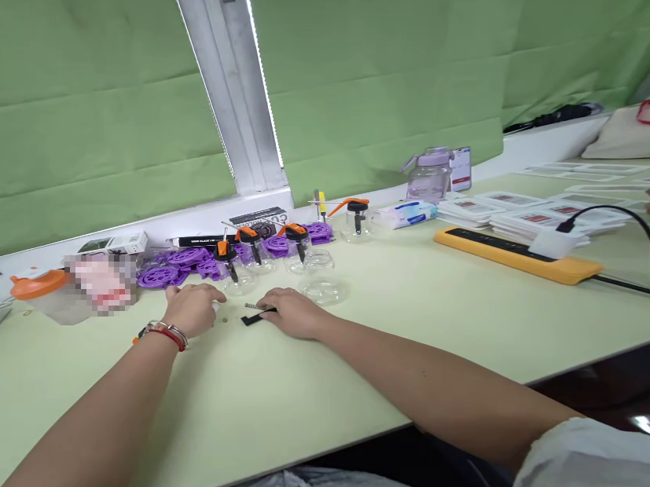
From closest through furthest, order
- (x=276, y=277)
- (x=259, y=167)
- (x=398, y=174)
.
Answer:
1. (x=276, y=277)
2. (x=259, y=167)
3. (x=398, y=174)

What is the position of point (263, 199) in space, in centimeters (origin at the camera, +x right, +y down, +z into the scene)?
(-17.0, -16.5, 70.1)

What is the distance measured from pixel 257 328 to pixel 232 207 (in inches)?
17.49

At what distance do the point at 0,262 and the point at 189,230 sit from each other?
492 mm

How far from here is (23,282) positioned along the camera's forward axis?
1.027 feet

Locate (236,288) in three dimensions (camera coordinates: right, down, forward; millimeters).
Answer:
(-178, 125, 492)

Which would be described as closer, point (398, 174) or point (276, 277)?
point (276, 277)

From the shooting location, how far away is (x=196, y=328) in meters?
0.29

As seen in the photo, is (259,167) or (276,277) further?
(259,167)

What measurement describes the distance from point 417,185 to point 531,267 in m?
0.40

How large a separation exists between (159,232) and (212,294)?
15.20 inches

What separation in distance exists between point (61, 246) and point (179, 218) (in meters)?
0.30

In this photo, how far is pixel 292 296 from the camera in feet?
1.26

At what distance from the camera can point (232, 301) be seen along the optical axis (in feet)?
1.46

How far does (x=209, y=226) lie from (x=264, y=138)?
1.117 feet

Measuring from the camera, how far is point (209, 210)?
63.6 centimetres

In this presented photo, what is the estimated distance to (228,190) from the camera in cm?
64.9

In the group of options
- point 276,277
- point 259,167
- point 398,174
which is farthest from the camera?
point 398,174

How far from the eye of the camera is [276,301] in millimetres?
373

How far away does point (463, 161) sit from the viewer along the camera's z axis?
871 mm

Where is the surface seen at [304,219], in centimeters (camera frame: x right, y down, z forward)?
(-6.0, -9.3, 74.9)

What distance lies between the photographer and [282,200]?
720 mm
